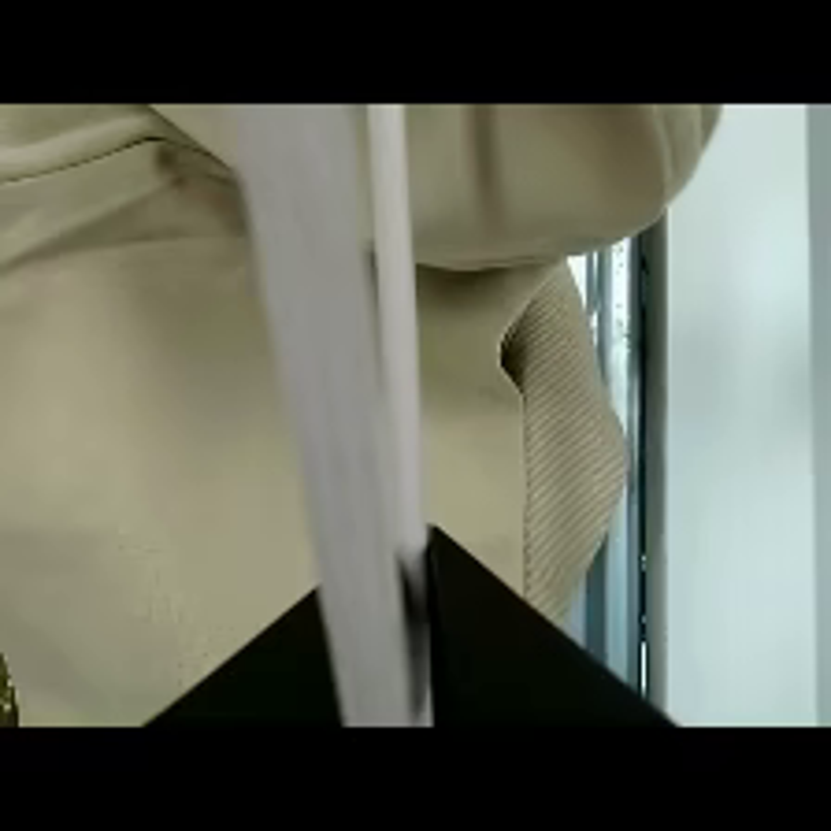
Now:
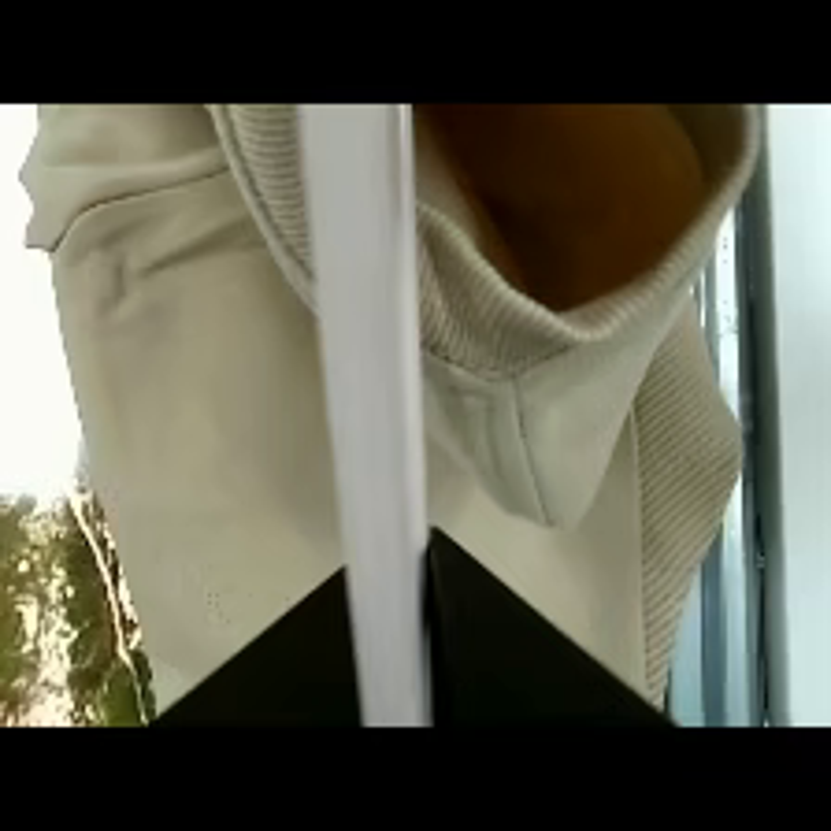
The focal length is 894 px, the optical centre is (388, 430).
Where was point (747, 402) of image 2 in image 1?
[636, 411]
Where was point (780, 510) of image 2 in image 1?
[664, 516]
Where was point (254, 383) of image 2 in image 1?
[125, 391]
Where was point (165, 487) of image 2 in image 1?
[28, 503]
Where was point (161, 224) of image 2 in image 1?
[20, 217]
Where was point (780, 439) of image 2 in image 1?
[667, 446]
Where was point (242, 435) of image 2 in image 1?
[113, 447]
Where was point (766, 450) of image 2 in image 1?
[652, 457]
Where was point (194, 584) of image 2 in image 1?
[61, 604]
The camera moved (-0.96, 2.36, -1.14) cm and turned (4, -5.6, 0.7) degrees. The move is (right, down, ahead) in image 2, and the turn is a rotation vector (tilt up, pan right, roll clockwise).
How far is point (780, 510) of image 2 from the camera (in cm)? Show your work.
In image 1: (664, 516)
Lens distortion: small
With the camera's turn undone = (664, 516) rotated by (-4, 5.6, -0.7) degrees = (768, 580)
Shift in y = 580 - 510 = 70 px
Pixels from centre = 580 - 430 = 150 px
Depth = (focal length * move down - pixels from centre * move ahead) / shift = (894 * 2.36 - 150 * (-1.14)) / 70 = (2109.84 - (-171)) / 70 = 2280.84 / 70 = 32.6 cm
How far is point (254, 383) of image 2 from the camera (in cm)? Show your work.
In image 1: (125, 391)
Lens distortion: small
With the camera's turn undone = (125, 391) rotated by (-4, 5.6, -0.7) degrees = (218, 456)
Shift in y = 456 - 383 = 73 px
Pixels from centre = 456 - 430 = 26 px
Depth = (focal length * move down - pixels from centre * move ahead) / shift = (894 * 2.36 - 26 * (-1.14)) / 73 = (2109.84 - (-29.64)) / 73 = 2139.48 / 73 = 29.3 cm
